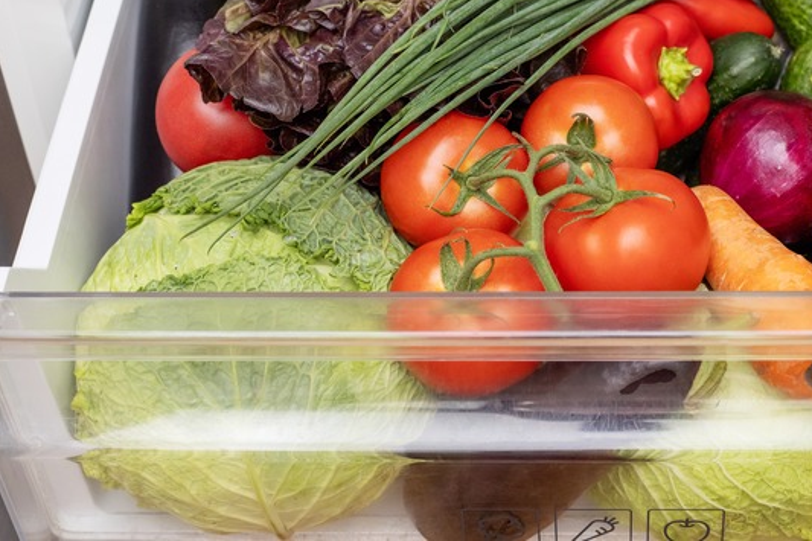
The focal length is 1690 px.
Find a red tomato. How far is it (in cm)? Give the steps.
Position in the image: (632, 240)
Opposite edges: (546, 253), (707, 227)
Span in the image = √((707 - 546)² + (253 - 227)²) = 163 px
Actual span ≈ 7.2 cm
Depth = focal length × actual span / span in the image = 1690 × 7.2 / 163 = 74.7 cm
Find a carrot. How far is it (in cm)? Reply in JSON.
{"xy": [776, 273], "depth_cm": 78.7}
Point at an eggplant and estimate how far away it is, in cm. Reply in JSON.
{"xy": [169, 35], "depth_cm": 88.1}
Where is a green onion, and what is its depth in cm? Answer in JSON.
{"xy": [556, 6], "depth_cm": 81.7}
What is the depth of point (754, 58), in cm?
89.0
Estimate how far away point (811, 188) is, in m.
0.83
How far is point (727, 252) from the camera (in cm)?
80.6
